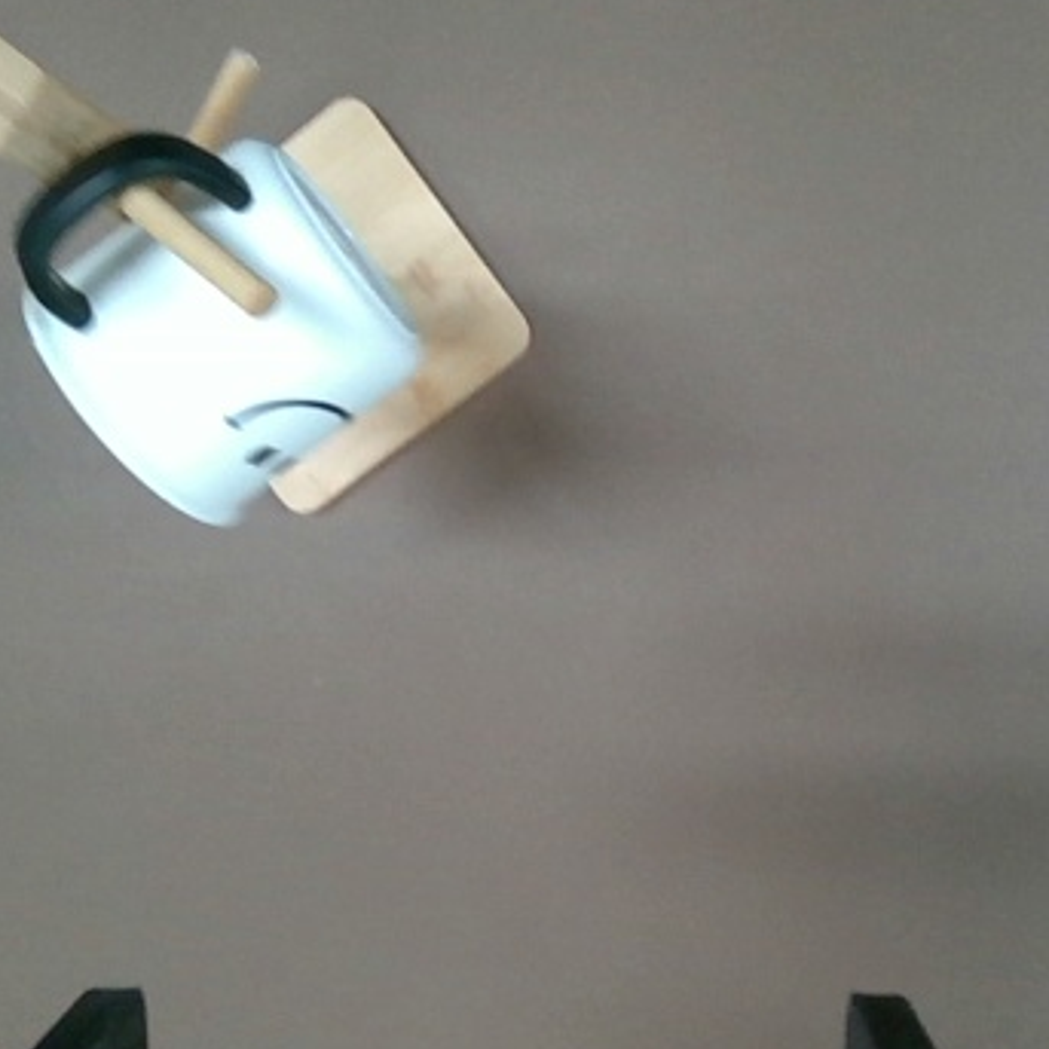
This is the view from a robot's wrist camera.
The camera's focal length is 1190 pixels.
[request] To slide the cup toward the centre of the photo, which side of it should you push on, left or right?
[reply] Left
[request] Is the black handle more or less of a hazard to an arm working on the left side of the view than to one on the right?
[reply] More
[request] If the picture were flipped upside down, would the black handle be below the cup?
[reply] Yes
